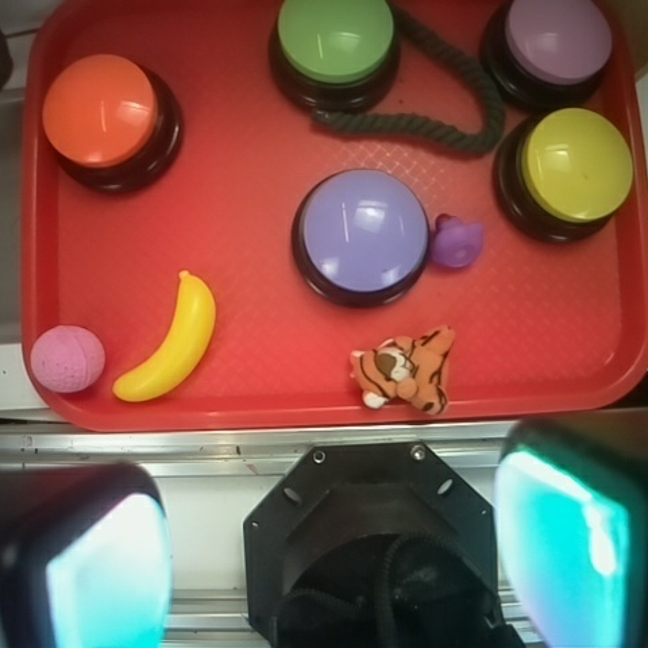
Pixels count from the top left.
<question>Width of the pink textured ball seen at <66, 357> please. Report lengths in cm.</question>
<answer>Roughly 4.1cm.</answer>
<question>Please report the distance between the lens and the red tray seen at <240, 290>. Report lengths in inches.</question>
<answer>The red tray seen at <240, 290> sits about 11.3in away.</answer>
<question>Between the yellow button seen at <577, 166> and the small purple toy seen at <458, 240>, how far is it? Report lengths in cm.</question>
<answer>Approximately 8.9cm.</answer>
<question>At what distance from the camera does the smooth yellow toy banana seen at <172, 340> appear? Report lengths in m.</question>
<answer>Somewhere near 0.262m.</answer>
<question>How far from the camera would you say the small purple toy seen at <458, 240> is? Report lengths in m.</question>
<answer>Estimated at 0.270m.</answer>
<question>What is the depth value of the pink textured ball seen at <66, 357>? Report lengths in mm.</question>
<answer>248mm.</answer>
